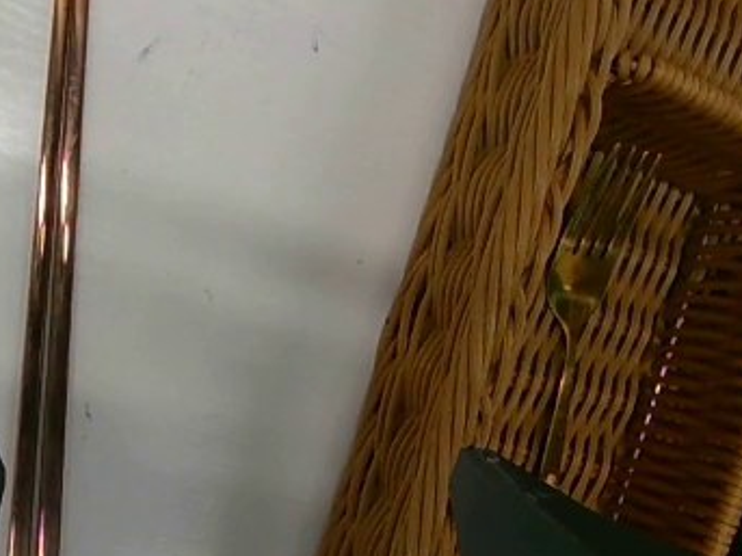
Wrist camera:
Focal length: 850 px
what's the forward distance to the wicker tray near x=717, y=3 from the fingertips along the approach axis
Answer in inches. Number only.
7.6
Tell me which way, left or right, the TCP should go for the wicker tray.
right
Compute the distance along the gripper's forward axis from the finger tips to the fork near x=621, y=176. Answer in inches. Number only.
5.5
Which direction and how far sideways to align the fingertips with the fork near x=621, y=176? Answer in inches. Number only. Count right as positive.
4.9
